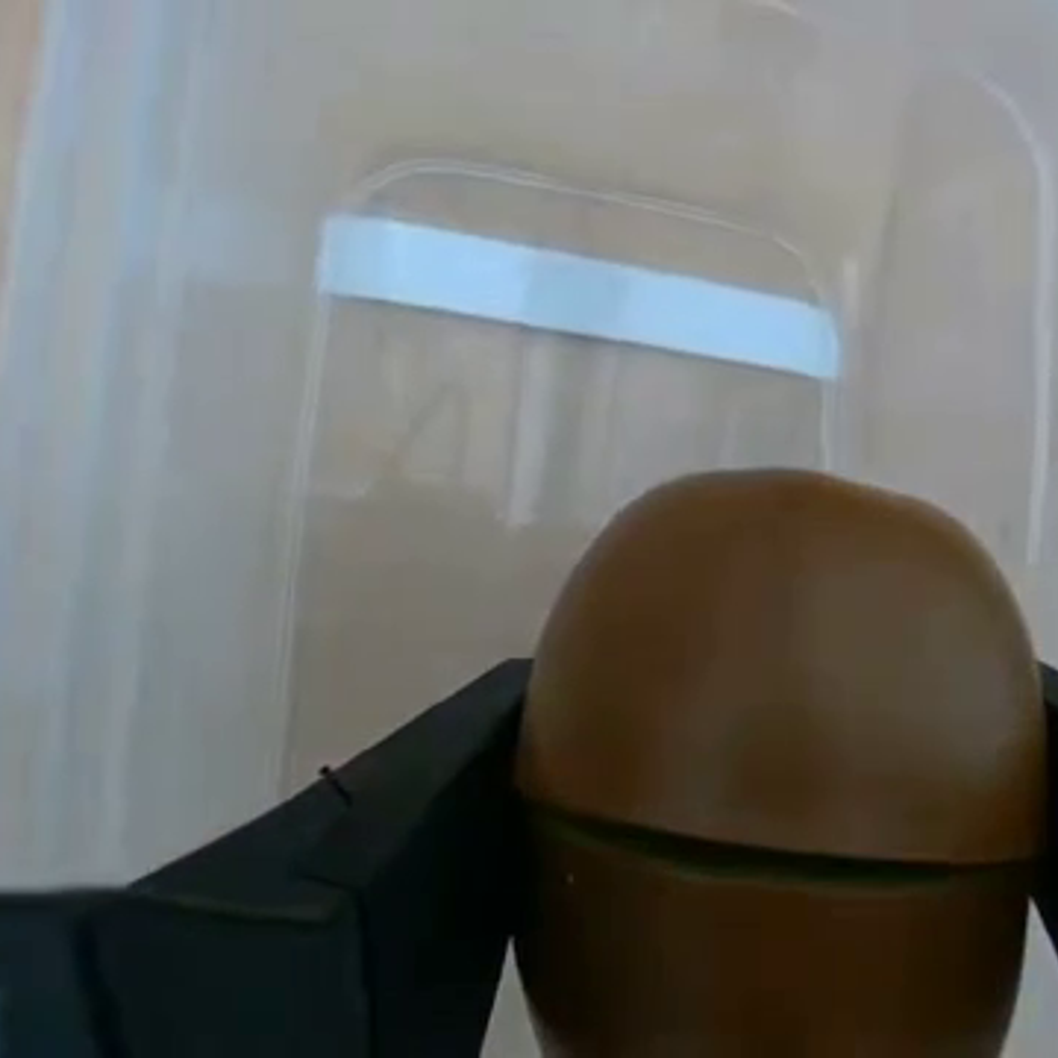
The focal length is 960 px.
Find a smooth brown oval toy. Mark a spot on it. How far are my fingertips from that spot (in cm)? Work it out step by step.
Where the fingertips would meet: at (758, 697), depth: about 10.9 cm
Smooth brown oval toy: at (780, 750), depth: about 7.6 cm
Ahead = object depth - fingertip depth = 7.6 - 10.9 = -3.3 cm
Right of the fingertips: about -0.1 cm
Down from the fingertips: about -0.1 cm
Total distance = sqrt(ahead^2 + right^2 + down^2) = sqrt((-3.3)^2 + (-0.1)^2 + (-0.1)^2) = 3.3 cm
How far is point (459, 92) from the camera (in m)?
0.142
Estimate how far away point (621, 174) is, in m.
0.149
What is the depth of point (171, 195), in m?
0.129
